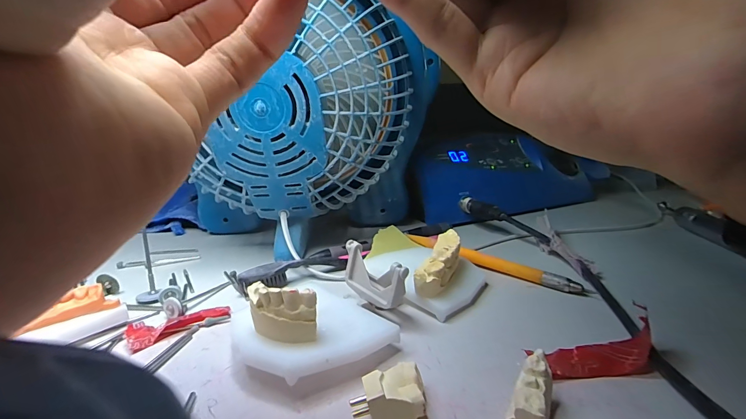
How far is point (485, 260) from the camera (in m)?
0.251
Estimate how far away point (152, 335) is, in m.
0.191
